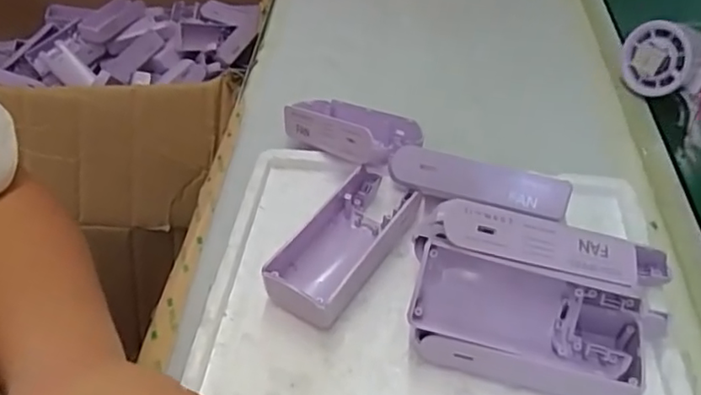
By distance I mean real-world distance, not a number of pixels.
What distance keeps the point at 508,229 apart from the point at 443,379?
8.5cm

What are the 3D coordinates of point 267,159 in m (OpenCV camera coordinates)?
(-0.058, -0.027, 0.420)

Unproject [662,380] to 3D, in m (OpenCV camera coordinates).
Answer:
(0.161, 0.094, 0.311)

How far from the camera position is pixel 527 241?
0.297 m

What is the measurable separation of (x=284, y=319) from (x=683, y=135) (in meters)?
0.366

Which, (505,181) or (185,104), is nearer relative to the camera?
(505,181)

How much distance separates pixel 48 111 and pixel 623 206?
46.4 centimetres

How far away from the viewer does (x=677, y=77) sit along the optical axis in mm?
482

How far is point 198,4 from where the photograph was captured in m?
0.997

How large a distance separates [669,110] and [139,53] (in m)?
0.732

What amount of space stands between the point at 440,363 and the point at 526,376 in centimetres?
4.3

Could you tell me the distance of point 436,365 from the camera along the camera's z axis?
0.314m

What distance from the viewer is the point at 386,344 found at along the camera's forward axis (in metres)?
0.327

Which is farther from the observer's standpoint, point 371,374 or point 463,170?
point 463,170

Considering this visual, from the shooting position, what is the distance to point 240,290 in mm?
355

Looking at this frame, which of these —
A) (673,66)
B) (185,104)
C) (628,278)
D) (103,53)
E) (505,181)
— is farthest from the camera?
(103,53)

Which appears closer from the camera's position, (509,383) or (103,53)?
(509,383)

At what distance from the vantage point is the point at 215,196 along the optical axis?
0.428 metres

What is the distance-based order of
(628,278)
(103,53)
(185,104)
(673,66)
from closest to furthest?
(628,278), (673,66), (185,104), (103,53)

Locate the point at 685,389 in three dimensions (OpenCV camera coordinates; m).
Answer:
(0.169, 0.097, 0.304)

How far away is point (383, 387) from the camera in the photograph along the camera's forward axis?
0.308 m

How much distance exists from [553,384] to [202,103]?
0.385 meters

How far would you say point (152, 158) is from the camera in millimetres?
553
